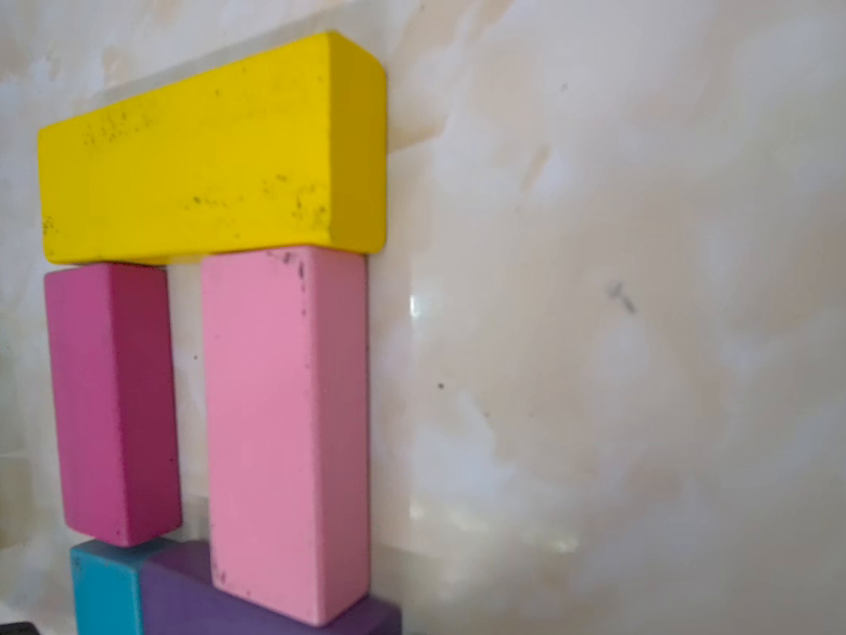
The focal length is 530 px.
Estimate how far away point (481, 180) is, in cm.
8.6
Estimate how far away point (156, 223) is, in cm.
10.6
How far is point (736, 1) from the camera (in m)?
0.07
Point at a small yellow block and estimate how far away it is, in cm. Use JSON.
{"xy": [240, 160], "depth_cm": 9.3}
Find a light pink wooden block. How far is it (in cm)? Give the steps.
Location: (282, 300)
Edge pixels: (282, 248), (292, 617)
Span in the image = √((292 − 282)² + (617 − 248)²) = 369 px
Actual span ≈ 6.1 cm
Depth = focal length × actual span / span in the image = 530 × 6.1 / 369 = 8.8 cm
